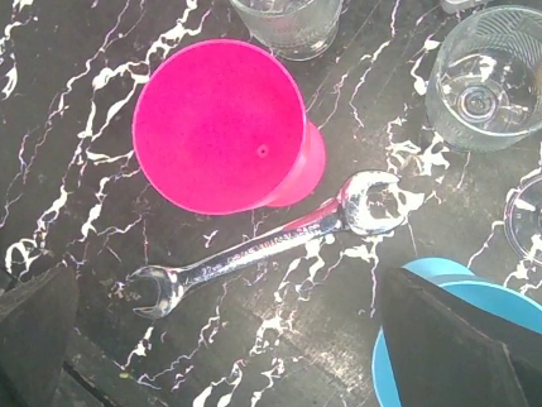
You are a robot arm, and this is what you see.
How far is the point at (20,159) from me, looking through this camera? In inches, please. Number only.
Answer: 18.1
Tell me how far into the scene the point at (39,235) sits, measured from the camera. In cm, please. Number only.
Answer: 45.5
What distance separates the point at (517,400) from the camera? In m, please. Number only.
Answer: 0.080
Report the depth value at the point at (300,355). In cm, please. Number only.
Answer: 41.4
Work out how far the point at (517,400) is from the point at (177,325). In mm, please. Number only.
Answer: 375
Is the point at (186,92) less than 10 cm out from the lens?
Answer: No.
